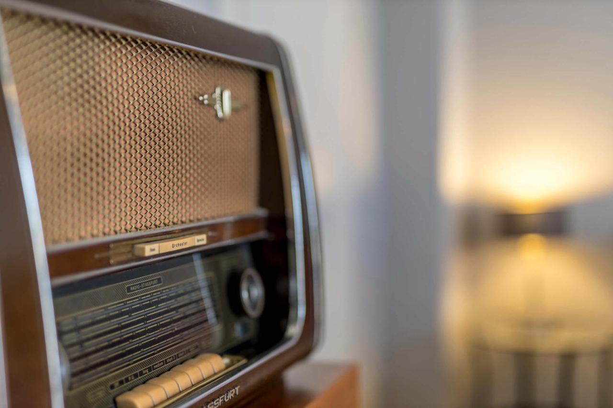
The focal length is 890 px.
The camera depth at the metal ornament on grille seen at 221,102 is 35.1 inches.
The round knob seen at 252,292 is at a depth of 37.7 inches.
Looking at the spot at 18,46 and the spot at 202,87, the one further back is the spot at 202,87.
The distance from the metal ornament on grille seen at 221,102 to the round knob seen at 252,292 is 8.3 inches.
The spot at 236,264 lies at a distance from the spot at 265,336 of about 3.7 inches.
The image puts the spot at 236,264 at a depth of 37.2 inches.
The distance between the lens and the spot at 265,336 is 38.5 inches.
